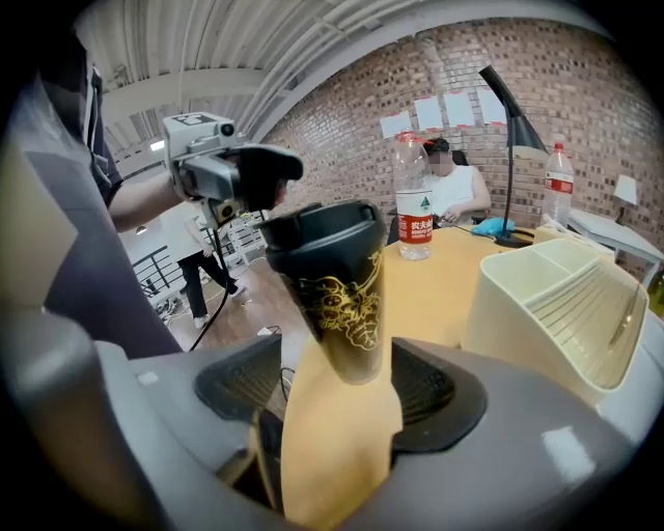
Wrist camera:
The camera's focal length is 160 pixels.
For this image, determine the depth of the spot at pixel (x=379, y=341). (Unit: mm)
Somewhere near 128 millimeters.
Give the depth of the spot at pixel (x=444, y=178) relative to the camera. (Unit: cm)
The depth is 88.5 centimeters.
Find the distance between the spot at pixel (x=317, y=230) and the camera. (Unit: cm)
It's roughly 7.5 centimeters from the lens.
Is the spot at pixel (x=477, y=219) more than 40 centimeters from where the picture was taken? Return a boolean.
true
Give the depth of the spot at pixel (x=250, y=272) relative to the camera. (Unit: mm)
That's 2503 millimeters.
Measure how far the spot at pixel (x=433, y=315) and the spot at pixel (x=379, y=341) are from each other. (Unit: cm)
I'd say 15.1 centimeters.
